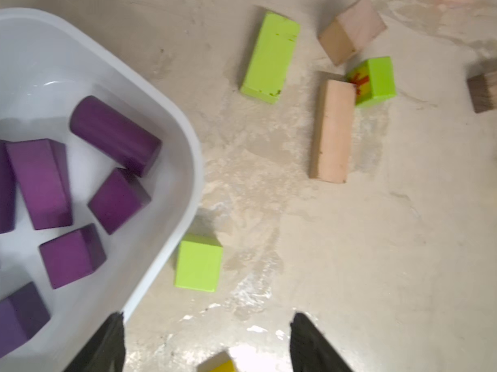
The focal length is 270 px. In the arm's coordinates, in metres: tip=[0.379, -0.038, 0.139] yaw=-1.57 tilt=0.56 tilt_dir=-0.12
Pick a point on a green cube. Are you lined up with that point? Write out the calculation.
Green cube: at (197, 263)
Where the gripper would land: (198, 262)
Gap right in the image ≈ -0.001 m
Gap up in the image ≈ -0.001 m
Image right, in the arm's axes = (cos(yaw), sin(yaw)) = (cos(-1.57), sin(-1.57)) = (0.001, -1.000)
Image up, in the arm's axes = (-sin(yaw), cos(yaw)) = (1.000, 0.001)
Move = gap right × image right + gap up × image up = -0.001 × (0.001, -1.000) + (-0.001) × (1.000, 0.001) = (-0.001, 0.001) m
New position = tip + move = (0.379, -0.038) + (-0.001, 0.001) = (0.378, -0.037) m
Length of the move = √((-0.001)² + 0.001²) = 0.001 m
Lined up (within 0.02 m)? 0.001 < 0.02, so yes
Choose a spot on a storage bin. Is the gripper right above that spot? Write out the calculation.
Storage bin: at (0, 20)
Where the gripper would land: (198, 262)
Gap right in the image ≈ -0.109 m
Gap up in the image ≈ 0.132 m
Image right, in the arm's axes = (cos(yaw), sin(yaw)) = (cos(-1.57), sin(-1.57)) = (0.001, -1.000)
Image up, in the arm's axes = (-sin(yaw), cos(yaw)) = (1.000, 0.001)
Move = gap right × image right + gap up × image up = -0.109 × (0.001, -1.000) + 0.132 × (1.000, 0.001) = (0.132, 0.109) m
New position = tip + move = (0.379, -0.038) + (0.132, 0.109) = (0.511, 0.071) m
Length of the move = √(0.132² + 0.109²) = 0.171 m
Lined up (within 0.02 m)? 0.171 ≥ 0.02, so no
